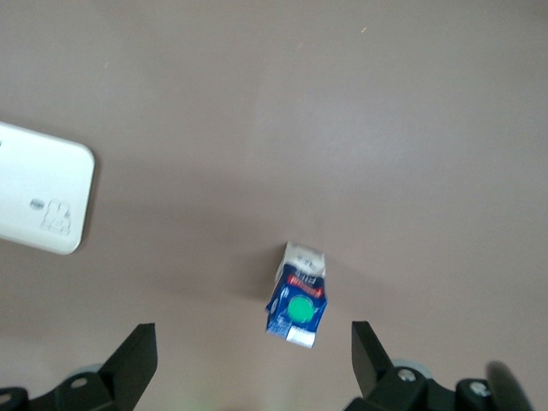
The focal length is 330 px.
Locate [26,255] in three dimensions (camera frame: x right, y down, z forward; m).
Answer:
(-0.514, 0.100, 0.674)

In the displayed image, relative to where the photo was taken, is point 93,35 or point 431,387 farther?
point 93,35

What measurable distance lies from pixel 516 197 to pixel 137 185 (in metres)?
0.72

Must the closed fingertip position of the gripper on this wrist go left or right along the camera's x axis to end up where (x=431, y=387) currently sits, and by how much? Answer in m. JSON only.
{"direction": "right", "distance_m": 0.059}

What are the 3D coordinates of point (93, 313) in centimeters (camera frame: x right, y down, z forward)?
(-38.2, 22.4, 68.9)

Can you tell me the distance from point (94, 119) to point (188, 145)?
0.612 ft

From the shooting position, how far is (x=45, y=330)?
70.0 centimetres

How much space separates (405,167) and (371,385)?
0.56 metres

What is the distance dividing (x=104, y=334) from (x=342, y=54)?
0.73 meters

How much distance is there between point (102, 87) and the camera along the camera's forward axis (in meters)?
0.61

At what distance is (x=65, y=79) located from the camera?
0.61 meters

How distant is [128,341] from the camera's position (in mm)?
132

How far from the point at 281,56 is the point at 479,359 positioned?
28.07 inches

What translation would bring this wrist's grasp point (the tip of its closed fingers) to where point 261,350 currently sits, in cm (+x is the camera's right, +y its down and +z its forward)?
(-1.9, 23.9, 52.3)

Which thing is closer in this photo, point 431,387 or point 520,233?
point 431,387

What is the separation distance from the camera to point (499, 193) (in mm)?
613

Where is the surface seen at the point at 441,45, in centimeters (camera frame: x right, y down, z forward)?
(29.1, -28.4, 57.8)

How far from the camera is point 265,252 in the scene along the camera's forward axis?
0.65 meters

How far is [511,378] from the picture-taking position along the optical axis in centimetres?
62.2

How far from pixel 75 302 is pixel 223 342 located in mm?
321

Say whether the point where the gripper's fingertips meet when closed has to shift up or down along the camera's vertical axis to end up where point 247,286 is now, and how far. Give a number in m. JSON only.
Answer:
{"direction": "down", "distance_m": 0.100}

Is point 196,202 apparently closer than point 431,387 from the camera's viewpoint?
No

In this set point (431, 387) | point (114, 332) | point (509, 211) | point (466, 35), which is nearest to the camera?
point (431, 387)

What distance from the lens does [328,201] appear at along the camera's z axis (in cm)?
63.1

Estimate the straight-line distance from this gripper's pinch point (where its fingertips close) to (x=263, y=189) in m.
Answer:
0.48

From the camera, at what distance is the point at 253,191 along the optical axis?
634 millimetres

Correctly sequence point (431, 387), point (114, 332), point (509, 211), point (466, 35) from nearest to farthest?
point (431, 387) < point (466, 35) < point (509, 211) < point (114, 332)
